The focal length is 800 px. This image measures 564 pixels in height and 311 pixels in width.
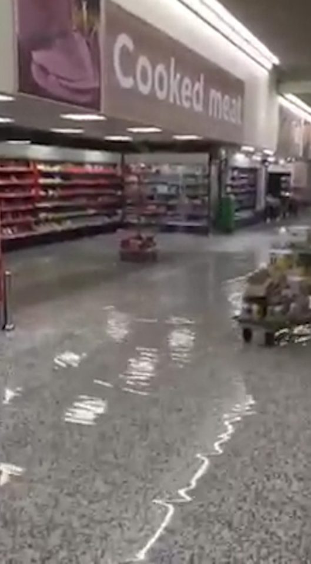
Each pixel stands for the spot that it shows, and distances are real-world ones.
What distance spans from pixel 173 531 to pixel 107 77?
5.69 meters

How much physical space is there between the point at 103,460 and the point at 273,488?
82cm

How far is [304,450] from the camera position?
12.9ft

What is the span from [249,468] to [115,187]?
1684 centimetres

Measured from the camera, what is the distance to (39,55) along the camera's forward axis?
6.42 metres

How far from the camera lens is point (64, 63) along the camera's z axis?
22.7 ft

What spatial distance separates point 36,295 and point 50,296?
0.23 metres

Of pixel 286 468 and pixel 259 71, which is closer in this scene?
pixel 286 468

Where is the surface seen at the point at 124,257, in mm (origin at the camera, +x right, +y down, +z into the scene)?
(-500, -392, 12836)

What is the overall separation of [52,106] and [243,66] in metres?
6.83

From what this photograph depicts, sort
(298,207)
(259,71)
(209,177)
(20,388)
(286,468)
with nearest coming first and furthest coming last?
(286,468) → (20,388) → (259,71) → (209,177) → (298,207)

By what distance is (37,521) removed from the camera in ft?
10.1

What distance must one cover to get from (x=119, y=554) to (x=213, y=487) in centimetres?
74

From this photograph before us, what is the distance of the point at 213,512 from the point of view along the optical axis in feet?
10.4

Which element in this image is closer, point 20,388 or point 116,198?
point 20,388

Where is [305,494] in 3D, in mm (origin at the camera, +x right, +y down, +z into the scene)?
(630, 894, 3363)

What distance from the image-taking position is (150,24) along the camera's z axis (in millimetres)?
8844

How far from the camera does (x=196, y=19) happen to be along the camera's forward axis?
10867mm

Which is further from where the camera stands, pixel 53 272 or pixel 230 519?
pixel 53 272

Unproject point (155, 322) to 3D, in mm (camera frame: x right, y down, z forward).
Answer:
(0, 373, 7410)

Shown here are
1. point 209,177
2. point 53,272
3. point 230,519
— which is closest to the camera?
point 230,519

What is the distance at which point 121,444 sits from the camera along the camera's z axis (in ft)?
13.1

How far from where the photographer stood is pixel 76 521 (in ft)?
10.1
